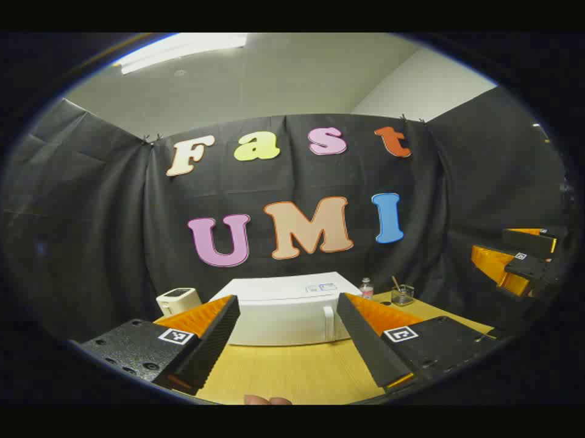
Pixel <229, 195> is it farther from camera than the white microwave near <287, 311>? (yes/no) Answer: yes
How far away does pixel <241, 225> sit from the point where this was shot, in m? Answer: 0.771 m
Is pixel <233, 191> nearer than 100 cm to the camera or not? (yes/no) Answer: yes
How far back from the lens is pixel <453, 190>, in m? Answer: 0.685 m
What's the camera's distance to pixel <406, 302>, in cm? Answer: 52.7 cm
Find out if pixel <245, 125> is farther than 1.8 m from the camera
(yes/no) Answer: no
